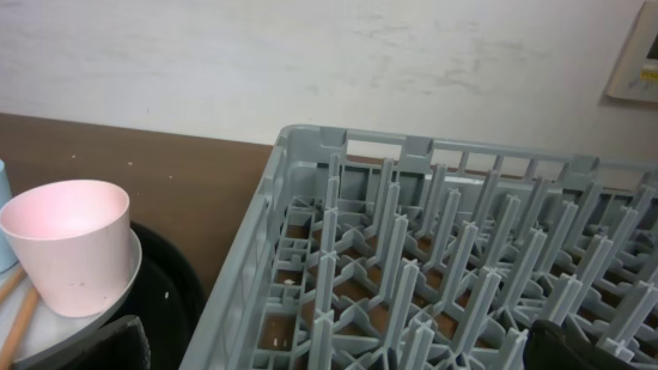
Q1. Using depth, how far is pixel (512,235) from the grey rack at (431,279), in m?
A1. 0.143

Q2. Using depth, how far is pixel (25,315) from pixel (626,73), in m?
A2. 0.747

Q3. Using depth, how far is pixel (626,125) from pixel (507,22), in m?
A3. 0.256

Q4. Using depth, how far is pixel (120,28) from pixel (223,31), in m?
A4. 0.154

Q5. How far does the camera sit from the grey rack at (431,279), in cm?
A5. 36.4

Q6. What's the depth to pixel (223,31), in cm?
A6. 56.4

